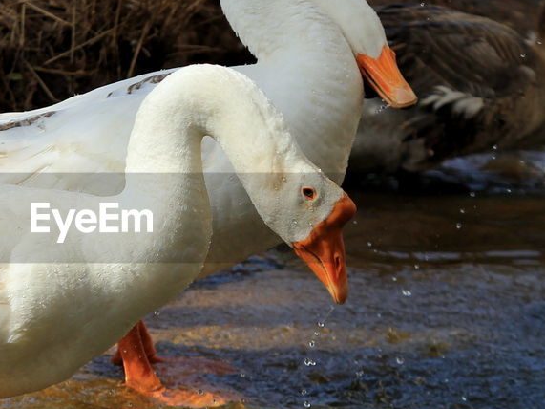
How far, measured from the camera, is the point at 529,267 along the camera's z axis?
7.14 meters

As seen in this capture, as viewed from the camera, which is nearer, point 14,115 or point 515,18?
point 14,115

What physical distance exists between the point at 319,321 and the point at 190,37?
2525 millimetres

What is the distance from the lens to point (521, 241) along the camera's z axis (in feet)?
25.0

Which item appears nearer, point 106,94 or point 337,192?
point 337,192

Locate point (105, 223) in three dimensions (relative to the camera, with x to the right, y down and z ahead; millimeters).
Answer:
(-533, 59, 4345)

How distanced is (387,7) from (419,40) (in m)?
0.46

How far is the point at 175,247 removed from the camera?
429 cm

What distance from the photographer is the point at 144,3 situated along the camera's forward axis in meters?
7.66

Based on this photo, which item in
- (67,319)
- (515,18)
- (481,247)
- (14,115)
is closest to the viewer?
(67,319)

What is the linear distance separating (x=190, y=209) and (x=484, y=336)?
230 cm

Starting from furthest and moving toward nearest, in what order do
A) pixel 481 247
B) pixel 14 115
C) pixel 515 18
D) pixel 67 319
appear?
pixel 515 18 > pixel 481 247 > pixel 14 115 > pixel 67 319

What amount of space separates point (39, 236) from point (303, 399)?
64.6 inches

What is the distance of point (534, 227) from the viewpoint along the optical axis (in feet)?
25.8

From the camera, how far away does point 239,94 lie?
169 inches

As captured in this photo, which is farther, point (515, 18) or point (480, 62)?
point (515, 18)

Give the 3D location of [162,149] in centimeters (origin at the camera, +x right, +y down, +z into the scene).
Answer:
(-35, -17, 434)

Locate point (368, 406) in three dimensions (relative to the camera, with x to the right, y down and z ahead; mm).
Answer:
(383, 805, 5486)

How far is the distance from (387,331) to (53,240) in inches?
92.1

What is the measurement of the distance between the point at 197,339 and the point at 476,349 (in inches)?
49.5

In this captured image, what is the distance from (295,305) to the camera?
657 centimetres

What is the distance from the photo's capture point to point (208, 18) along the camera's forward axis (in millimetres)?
8355

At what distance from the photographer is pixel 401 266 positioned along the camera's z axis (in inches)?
280
